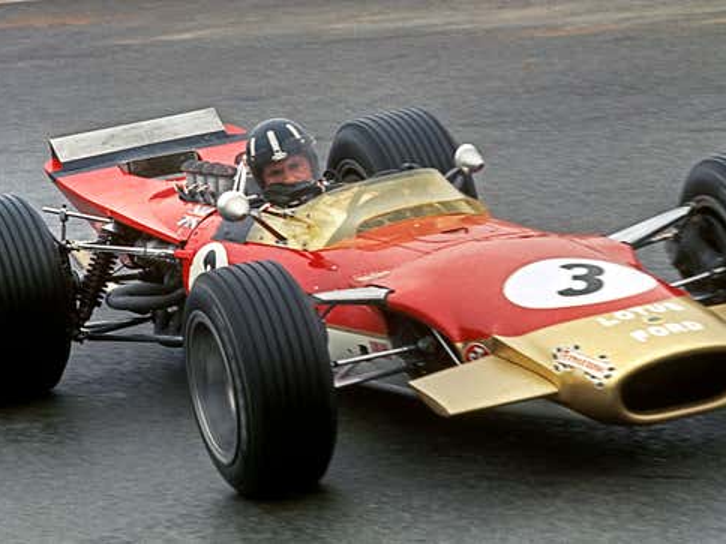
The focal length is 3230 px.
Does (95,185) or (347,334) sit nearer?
(347,334)

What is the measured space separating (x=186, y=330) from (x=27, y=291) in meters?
1.87

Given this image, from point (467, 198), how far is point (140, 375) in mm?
1858

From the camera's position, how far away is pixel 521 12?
30.1 metres

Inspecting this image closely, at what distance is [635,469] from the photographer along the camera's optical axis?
10224mm

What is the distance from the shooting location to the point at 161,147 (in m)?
15.6

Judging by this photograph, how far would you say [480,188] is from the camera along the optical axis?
1927 cm

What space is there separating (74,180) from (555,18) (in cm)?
1443

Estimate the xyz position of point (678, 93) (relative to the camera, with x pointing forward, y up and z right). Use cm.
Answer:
(2279, 126, 223)

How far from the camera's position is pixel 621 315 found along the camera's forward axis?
33.5 feet

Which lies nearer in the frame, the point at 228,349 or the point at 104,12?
the point at 228,349

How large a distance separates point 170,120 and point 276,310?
19.3 feet

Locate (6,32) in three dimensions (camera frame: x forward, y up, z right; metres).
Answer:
(32.56, 2.42, -3.59)

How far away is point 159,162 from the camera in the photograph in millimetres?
15352

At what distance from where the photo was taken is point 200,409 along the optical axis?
10.7 metres

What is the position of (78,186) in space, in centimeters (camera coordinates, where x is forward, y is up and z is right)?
(1483, 39, -130)

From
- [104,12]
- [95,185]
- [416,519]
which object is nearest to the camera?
[416,519]

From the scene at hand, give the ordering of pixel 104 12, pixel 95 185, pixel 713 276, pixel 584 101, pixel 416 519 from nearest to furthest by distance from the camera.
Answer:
pixel 416 519 → pixel 713 276 → pixel 95 185 → pixel 584 101 → pixel 104 12

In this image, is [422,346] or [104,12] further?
[104,12]

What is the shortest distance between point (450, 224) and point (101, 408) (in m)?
1.69

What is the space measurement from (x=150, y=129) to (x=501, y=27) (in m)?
13.4

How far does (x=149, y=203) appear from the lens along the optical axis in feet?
45.9

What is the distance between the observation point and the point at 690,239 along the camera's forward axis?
12148mm
